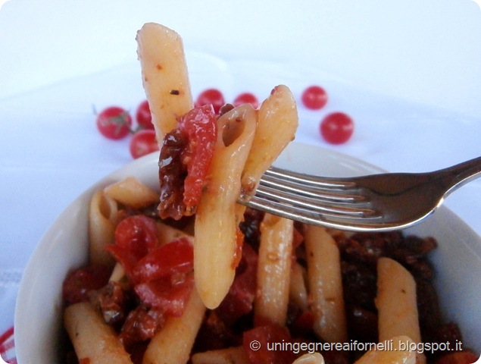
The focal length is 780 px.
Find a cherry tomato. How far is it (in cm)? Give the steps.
Location: (114, 123)
Edges: (97, 119), (130, 125)
Size in pixels = √((130 − 97)² + (125 − 119)²) = 34 px
True size ≈ 2.5 cm
Distance = focal length × true size ÷ size in pixels = 780 × 2.5 ÷ 34 = 57.4 cm
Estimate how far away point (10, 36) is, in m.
0.663
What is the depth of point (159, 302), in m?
0.389
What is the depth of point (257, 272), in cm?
41.5
